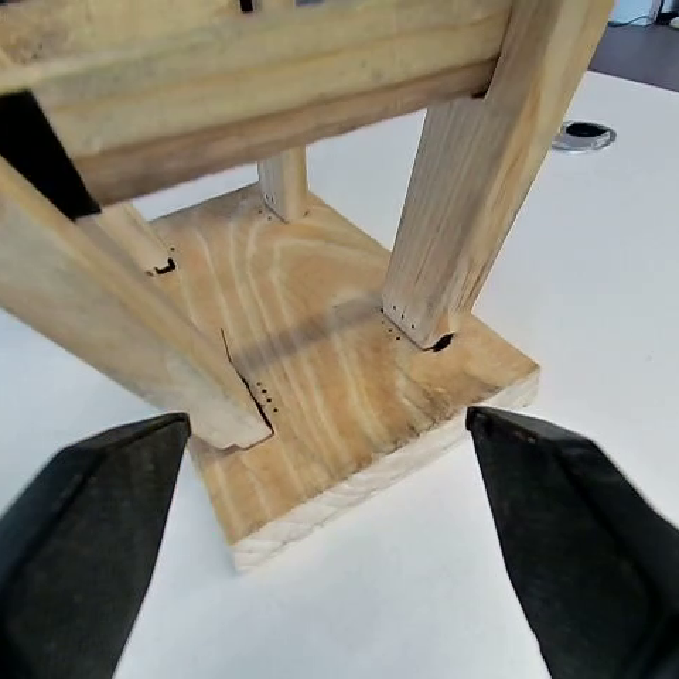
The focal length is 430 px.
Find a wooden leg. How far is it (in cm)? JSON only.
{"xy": [481, 152], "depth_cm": 12.3}
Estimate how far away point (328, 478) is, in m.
0.151
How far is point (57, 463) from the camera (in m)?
0.067
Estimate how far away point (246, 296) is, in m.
0.226
